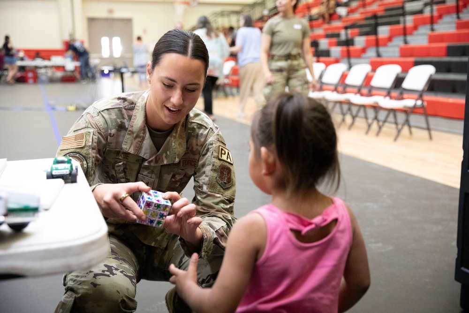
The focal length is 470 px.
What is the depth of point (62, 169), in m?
1.037
